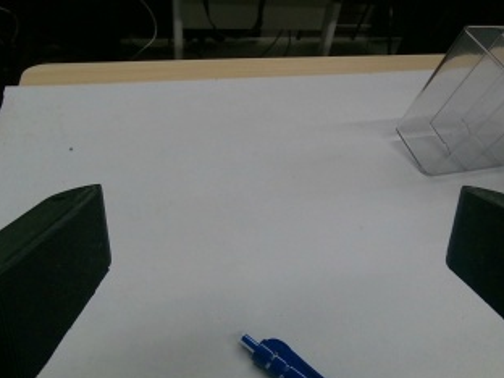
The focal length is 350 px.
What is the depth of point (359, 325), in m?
0.195
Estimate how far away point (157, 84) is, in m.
0.365
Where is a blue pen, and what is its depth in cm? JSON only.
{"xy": [275, 359], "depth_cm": 16.9}
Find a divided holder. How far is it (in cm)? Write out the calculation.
Location: (485, 117)
Endpoints: (493, 27), (499, 165)
Apparent span = sqrt((499 - 493)**2 + (165 - 27)**2) = 138 px
Real span ~ 12.2 cm
Distance = focal length * real span / apparent span = 350 * 12.2 / 138 = 30.9 cm
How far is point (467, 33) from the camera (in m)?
0.274
